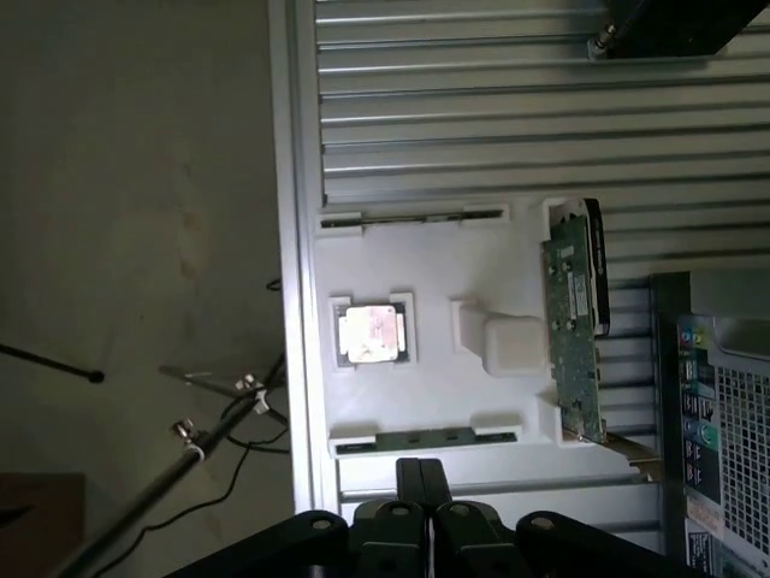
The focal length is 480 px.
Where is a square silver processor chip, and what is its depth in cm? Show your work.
Position in the image: (373, 336)
Endpoints: (339, 336), (404, 332)
Size in the image = √((404 - 339)² + (336 - 332)²) = 65 px
Real size ≈ 4.9 cm
Depth = focal length · real size / size in the image = 480 · 4.9 / 65 = 36.2 cm
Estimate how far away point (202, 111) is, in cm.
124.1
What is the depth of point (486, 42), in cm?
37.9
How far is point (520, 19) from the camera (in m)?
0.379
